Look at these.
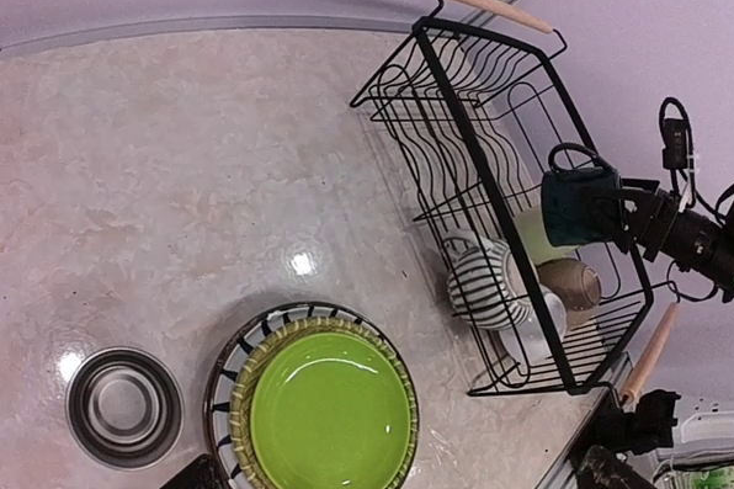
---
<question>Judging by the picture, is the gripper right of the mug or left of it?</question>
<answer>left</answer>
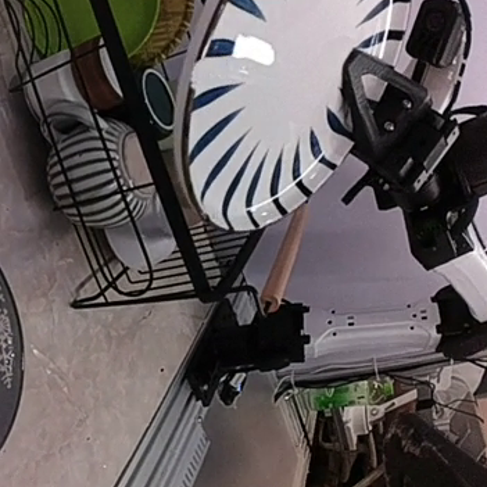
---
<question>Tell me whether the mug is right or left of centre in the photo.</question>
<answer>left</answer>
